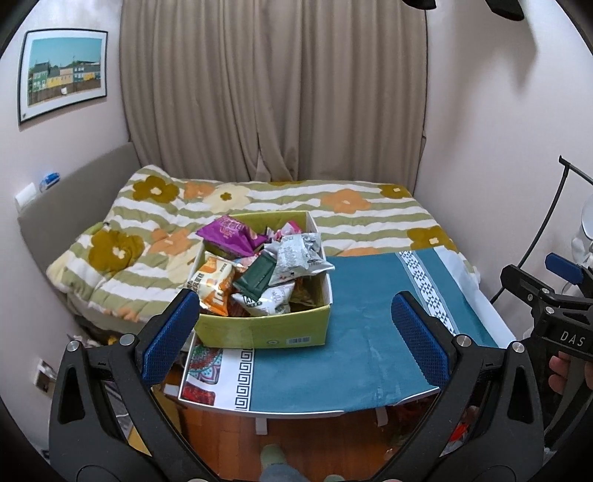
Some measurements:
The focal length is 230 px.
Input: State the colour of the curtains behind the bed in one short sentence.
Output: The curtains are greyish beige.
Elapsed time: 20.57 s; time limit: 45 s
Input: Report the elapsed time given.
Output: 20.57 s
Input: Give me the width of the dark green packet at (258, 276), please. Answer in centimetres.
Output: 5.2 centimeters
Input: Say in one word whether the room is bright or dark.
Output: Bright
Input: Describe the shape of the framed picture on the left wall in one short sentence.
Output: The framed picture is rectangular.
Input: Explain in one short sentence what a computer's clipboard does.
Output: It temporarily holds copied or cut data so that it can be pasted elsewhere.
